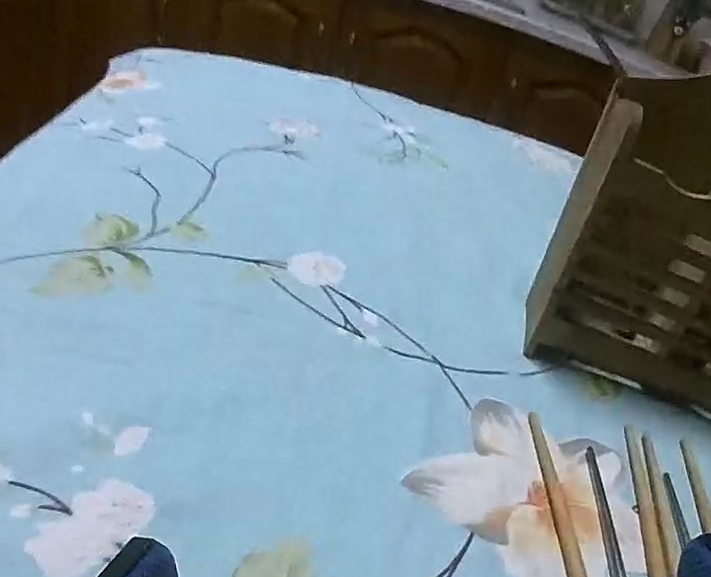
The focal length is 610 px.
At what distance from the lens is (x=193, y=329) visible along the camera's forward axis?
10.25 inches

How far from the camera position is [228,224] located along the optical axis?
336 mm

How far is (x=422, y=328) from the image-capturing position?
0.984 ft

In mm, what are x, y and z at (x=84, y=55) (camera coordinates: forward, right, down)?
(1261, -639, -556)

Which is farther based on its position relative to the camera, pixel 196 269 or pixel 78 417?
pixel 196 269

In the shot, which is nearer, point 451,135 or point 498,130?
point 451,135

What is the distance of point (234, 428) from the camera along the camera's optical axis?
8.77 inches

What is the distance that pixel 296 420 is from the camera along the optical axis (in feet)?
0.76

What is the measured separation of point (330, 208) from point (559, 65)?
1.03 meters

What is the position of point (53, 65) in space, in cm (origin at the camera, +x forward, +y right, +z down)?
(127.1, -72.7, -54.8)

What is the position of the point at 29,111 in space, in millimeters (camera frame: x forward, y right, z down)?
(1291, -794, -447)

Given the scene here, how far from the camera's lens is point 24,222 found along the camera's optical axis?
29.5 cm

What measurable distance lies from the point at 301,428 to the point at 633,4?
5.383 ft

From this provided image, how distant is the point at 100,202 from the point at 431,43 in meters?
1.04

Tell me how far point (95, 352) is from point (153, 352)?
0.98 inches

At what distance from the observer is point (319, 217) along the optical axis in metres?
0.36

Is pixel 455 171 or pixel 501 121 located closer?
pixel 455 171

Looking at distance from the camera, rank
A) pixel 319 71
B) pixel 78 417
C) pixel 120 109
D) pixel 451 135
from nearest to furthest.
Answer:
pixel 78 417 < pixel 120 109 < pixel 451 135 < pixel 319 71

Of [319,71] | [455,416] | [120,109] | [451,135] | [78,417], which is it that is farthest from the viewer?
[319,71]

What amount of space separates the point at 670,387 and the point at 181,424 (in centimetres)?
24.7

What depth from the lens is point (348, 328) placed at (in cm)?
28.6

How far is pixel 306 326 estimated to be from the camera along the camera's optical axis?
0.920 feet

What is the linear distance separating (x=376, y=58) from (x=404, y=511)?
1.18 meters
